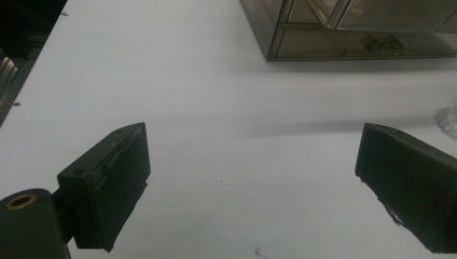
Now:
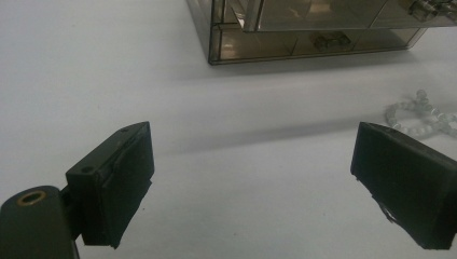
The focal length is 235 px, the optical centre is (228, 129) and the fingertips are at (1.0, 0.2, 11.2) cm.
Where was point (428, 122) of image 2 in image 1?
out of view
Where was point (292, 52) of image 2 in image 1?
[344, 53]
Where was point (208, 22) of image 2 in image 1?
[274, 20]
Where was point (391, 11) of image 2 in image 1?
out of view
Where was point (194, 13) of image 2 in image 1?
[249, 14]
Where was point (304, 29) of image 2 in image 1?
[374, 30]
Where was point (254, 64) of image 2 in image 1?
[307, 63]
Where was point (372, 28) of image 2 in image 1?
[435, 32]
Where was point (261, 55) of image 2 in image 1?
[314, 55]
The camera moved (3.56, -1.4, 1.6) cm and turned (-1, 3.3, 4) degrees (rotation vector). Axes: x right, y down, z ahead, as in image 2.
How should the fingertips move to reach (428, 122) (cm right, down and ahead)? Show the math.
In image 1: out of view, so can't triangulate
Estimated depth ≈ 19.4 cm
Right of the camera ≈ 16.7 cm
Down from the camera ≈ -0.6 cm
From the fingertips = (right, down, depth) − fingertips = (16.7, -0.6, 19.4) − (1.0, 0.2, 11.2) = (15.7, -0.8, 8.2) cm
Between the fingers? no
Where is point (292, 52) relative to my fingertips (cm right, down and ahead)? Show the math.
In image 1: (344, 53)
Lens distortion: small
With the camera's turn undone = (344, 53) rotated by (1, -3.3, -4) degrees = (323, 43)
Shift in x = 323 − 292 = 31 px
Pixels from centre = 323 − 228 = 95 px
Depth = (focal length × move right − pixels from centre × move ahead) / shift = (235 × 3.56 − 95 × 1.6) / 31 = (836.6 − 152) / 31 = 684.6 / 31 = 22.1 cm
Right of the camera = (x − centre x) × depth / focal length = (292 − 228) × 22.1 / 235 = 6.0 cm
Down from the camera = (y − centre y) × depth / focal length = (52 − 129) × 22.1 / 235 = -7.2 cm
From the fingertips = (right, down, depth) − fingertips = (6.0, -7.2, 22.1) − (1.0, 0.2, 11.2) = (5.0, -7.4, 10.9) cm
Between the fingers? no
